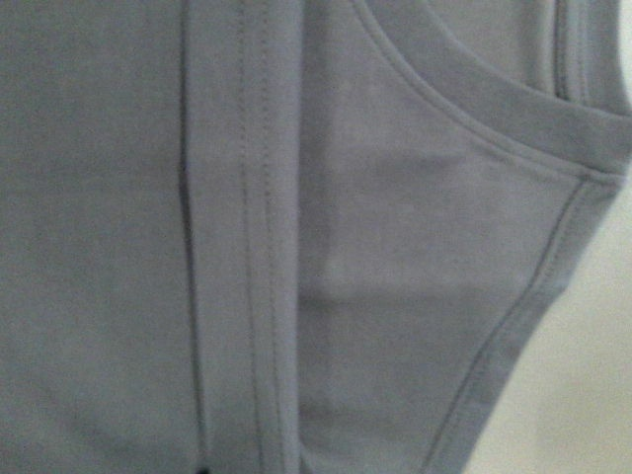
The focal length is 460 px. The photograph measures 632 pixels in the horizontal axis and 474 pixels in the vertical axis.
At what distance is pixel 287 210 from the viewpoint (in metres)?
0.156

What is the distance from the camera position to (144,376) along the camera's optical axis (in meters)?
0.161

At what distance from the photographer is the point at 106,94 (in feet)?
0.487

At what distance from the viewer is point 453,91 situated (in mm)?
163

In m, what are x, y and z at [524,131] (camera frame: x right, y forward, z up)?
(0.076, 0.166, 0.038)

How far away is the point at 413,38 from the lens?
0.158 m

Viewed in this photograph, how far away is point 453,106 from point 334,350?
0.328 ft

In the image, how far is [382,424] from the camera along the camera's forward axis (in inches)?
7.02

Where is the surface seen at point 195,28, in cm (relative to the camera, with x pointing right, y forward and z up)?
(-3.9, 14.7, 6.7)

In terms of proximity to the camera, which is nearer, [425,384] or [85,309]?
[85,309]

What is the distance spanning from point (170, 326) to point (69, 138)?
0.071 meters

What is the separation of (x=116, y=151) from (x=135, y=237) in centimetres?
2.9

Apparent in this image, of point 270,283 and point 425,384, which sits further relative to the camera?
point 425,384

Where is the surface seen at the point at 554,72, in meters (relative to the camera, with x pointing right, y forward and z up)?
(0.083, 0.160, 0.057)

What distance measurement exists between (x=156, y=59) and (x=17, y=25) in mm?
43

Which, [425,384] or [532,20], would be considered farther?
[425,384]

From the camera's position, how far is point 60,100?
0.147 metres

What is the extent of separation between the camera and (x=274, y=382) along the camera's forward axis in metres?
0.163

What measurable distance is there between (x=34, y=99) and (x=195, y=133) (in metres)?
0.053

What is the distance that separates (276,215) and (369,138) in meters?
0.043

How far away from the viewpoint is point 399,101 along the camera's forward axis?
163 mm
